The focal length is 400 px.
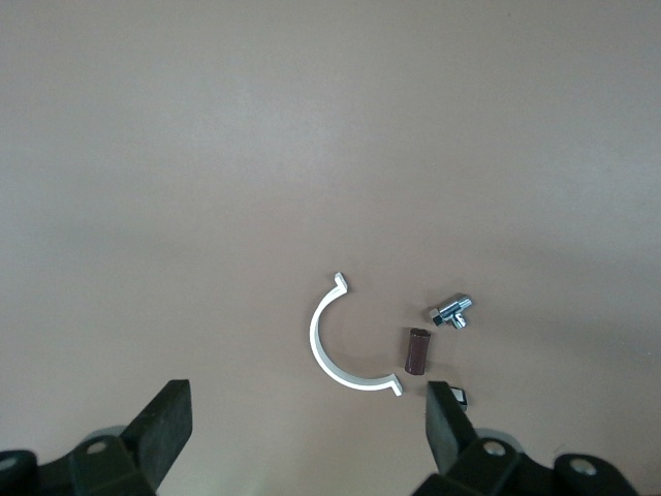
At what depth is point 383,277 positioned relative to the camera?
58.5 cm

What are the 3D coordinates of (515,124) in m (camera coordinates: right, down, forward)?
(0.239, -0.167, 0.521)

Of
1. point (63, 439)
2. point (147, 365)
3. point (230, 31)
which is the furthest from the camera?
point (63, 439)

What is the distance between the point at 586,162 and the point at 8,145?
2.853 ft

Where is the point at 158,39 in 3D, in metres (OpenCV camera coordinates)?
(-0.256, -0.310, 0.580)

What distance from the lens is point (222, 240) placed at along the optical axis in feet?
2.021

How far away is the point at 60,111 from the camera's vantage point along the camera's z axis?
0.623 metres

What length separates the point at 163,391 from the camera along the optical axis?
14.7 cm

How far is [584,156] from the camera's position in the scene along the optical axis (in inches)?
20.24

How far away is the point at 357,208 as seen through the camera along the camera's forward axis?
0.574 meters

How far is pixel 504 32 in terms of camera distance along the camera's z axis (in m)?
0.505

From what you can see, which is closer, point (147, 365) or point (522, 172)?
point (522, 172)

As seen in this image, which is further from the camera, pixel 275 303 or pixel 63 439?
pixel 63 439

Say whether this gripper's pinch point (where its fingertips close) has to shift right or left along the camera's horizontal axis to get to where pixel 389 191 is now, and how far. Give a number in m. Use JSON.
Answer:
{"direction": "right", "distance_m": 0.089}

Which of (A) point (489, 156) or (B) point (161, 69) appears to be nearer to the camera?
(A) point (489, 156)

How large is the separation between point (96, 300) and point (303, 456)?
0.434 m

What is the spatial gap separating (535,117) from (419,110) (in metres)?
0.148

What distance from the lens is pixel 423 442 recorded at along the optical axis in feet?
2.027

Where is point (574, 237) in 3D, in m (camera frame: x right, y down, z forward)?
(0.323, -0.020, 0.532)

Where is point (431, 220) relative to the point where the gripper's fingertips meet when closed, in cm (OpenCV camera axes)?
(14.7, -10.7, 39.6)

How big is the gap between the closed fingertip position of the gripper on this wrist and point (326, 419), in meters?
0.516

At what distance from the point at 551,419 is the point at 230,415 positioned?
498 millimetres

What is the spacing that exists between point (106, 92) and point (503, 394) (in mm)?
748

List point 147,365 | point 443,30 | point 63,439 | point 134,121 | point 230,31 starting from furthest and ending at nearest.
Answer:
point 63,439, point 147,365, point 134,121, point 230,31, point 443,30

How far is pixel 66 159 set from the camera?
2.087 feet

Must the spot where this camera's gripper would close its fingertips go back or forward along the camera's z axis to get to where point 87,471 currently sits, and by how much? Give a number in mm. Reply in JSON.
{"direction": "back", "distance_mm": 62}

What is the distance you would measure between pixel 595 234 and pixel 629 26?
25.4 cm
